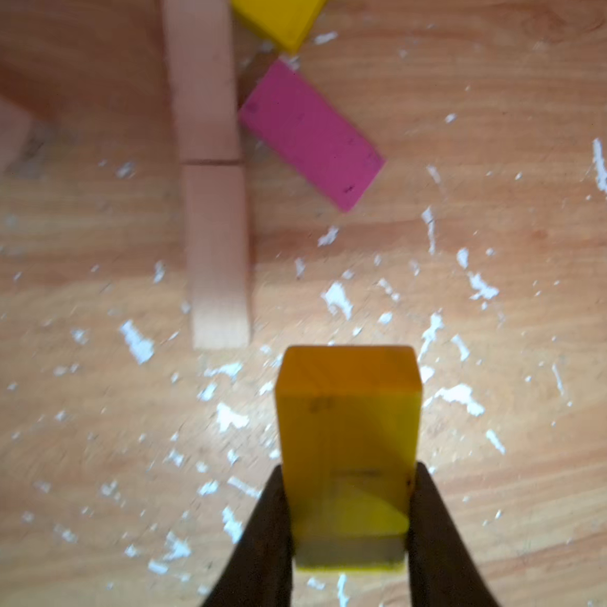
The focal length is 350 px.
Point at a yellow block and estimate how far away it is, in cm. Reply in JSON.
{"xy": [348, 391], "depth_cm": 7.0}
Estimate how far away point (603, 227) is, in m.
0.200
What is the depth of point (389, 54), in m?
0.164
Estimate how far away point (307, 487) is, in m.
0.078
